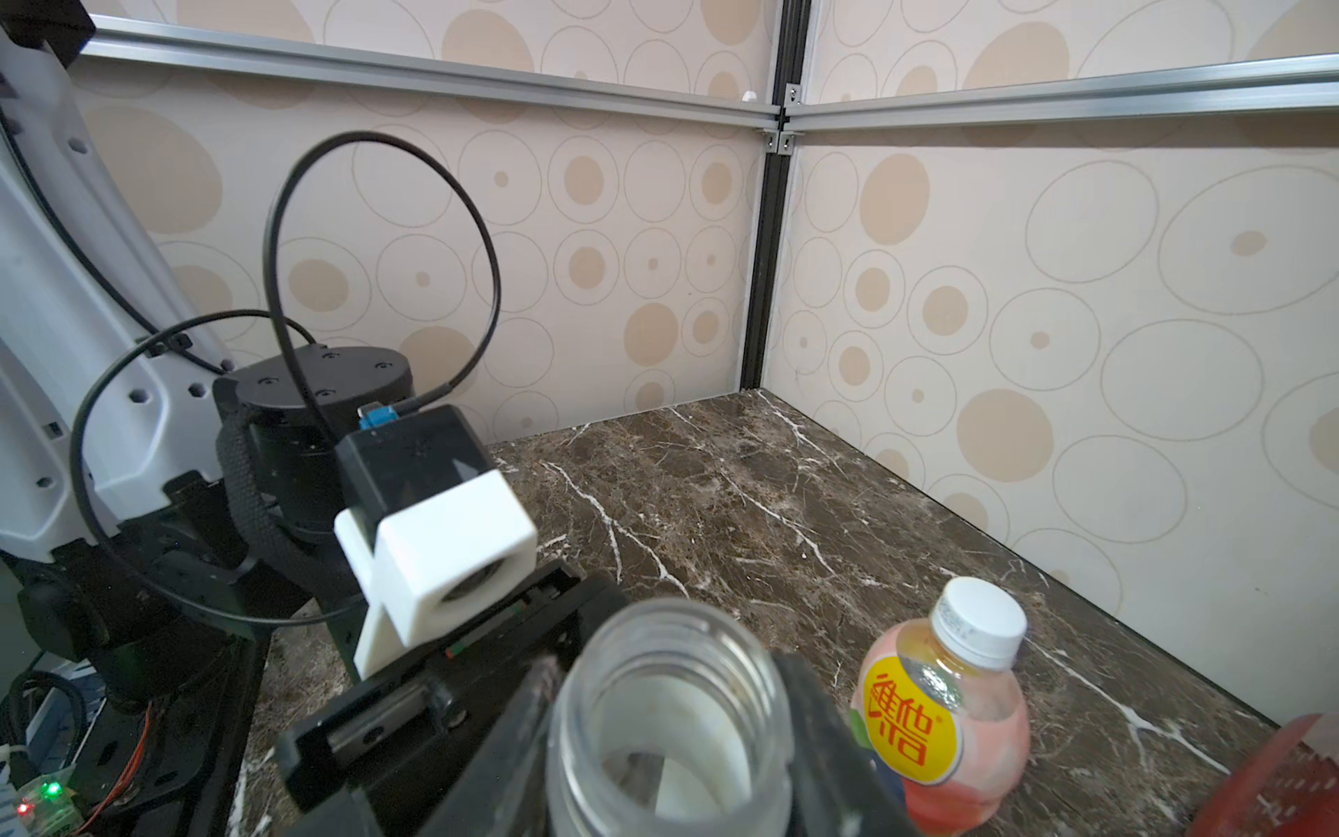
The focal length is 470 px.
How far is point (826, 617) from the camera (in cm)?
44.3
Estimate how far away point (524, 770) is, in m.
0.069
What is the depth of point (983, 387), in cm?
57.0
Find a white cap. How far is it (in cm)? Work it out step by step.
Position in the image: (978, 623)
Endpoints: (962, 659), (998, 586)
Span in the image = sqrt((998 - 962)^2 + (659 - 586)^2) = 81 px
Actual span ≈ 3.2 cm
Depth = focal length * actual span / span in the image = 470 * 3.2 / 81 = 18.6 cm
